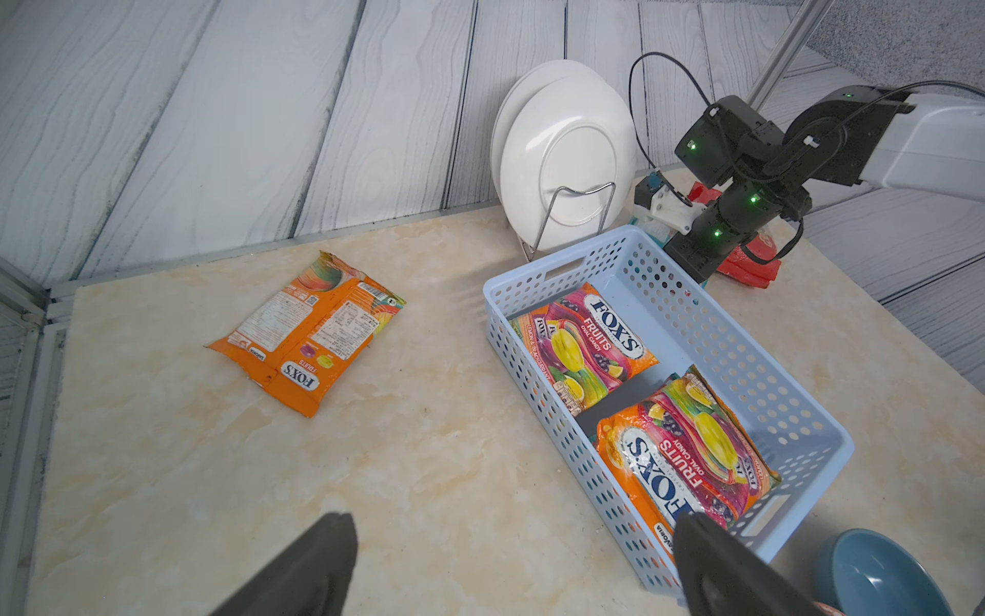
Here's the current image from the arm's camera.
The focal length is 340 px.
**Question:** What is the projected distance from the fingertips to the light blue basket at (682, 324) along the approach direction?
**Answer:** The forward distance from the fingertips along the gripper's pointing direction to the light blue basket at (682, 324) is 0.351 metres.

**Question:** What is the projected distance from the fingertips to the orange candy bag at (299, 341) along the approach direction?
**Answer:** The forward distance from the fingertips along the gripper's pointing direction to the orange candy bag at (299, 341) is 0.265 metres.

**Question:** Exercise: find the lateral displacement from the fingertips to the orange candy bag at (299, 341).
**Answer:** Seen from the wrist camera, the orange candy bag at (299, 341) is offset from the fingertips by 0.223 metres to the left.

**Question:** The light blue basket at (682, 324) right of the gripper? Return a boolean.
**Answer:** True

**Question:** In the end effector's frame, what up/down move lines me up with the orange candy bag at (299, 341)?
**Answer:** The up/down offset of the orange candy bag at (299, 341) from the tool axis, in the tool frame, is 0.097 metres down.

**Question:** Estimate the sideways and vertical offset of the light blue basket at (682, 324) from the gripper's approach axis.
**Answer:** The in-plane displacement from the gripper axis to the light blue basket at (682, 324) amounts to 0.240 metres to the right and 0.121 metres down.

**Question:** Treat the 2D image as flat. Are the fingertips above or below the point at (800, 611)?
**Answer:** In the 2D image, the fingertips are above the point at (800, 611).

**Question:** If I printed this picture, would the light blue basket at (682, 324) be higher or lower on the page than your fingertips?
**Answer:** The light blue basket at (682, 324) is higher in the picture.

